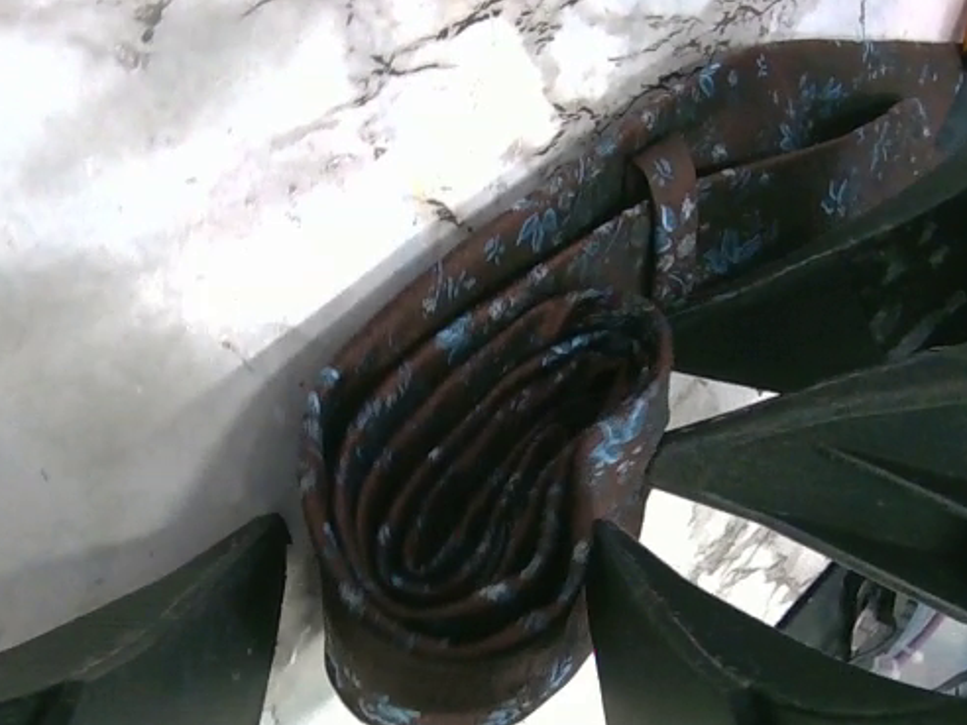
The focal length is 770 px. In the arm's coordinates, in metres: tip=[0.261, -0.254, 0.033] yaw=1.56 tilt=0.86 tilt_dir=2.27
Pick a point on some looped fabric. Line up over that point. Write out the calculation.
Looped fabric: pixel (488, 419)
Spot straight below the gripper: (431, 535)
Error right in the image ≈ 0.017 m
Error up in the image ≈ 0.019 m
Image right, in the arm's axes = (cos(yaw), sin(yaw)) = (cos(1.56), sin(1.56)) = (0.011, 1.000)
Image up, in the arm's axes = (-sin(yaw), cos(yaw)) = (-1.000, 0.011)
Move = error right × image right + error up × image up = 0.017 × (0.011, 1.000) + 0.019 × (-1.000, 0.011) = (-0.019, 0.017) m
Target = tip + move = (0.261, -0.254) + (-0.019, 0.017) = (0.242, -0.237) m
Length of the move = √((-0.019)² + 0.017²) = 0.025 m
Lined up already (within 0.02 m)? 0.025 ≥ 0.02, so no
